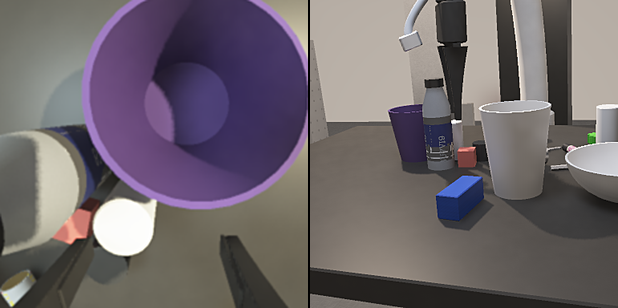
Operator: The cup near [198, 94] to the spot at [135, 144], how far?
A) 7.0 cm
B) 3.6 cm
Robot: A) 7.0 cm
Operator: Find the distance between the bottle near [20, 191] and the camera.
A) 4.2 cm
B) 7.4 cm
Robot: B) 7.4 cm
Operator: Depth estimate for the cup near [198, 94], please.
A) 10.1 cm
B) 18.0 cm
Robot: B) 18.0 cm
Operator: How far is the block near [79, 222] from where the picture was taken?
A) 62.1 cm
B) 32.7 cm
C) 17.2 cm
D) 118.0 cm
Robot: C) 17.2 cm
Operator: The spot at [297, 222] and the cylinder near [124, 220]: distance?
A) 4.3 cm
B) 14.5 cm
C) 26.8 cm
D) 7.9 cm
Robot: B) 14.5 cm
